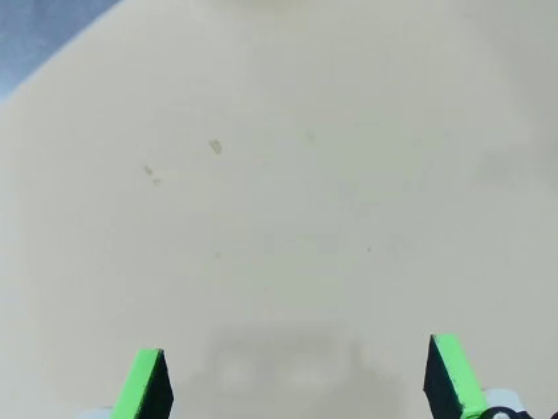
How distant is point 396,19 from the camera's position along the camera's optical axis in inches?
14.01

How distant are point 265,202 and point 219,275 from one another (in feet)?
0.20

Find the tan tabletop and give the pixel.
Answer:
(333, 138)

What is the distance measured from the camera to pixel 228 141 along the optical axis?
1.182ft

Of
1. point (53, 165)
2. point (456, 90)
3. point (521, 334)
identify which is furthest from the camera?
point (53, 165)

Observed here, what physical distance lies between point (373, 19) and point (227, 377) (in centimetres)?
29.5

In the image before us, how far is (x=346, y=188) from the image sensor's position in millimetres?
338

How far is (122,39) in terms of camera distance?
15.70 inches

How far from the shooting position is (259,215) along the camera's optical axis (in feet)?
1.13

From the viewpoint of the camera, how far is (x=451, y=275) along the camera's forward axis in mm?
313

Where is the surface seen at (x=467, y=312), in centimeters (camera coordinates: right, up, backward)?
(12.9, -7.0, -30.6)

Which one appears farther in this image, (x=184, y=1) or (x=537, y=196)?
(x=184, y=1)

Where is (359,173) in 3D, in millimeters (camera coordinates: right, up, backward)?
(58, 26, -338)

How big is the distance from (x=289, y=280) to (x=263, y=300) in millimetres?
23

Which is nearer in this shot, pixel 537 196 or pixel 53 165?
pixel 537 196

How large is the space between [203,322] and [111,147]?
0.534 ft

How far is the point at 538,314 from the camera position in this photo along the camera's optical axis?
29.6 centimetres

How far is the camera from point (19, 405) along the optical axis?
34.8 centimetres
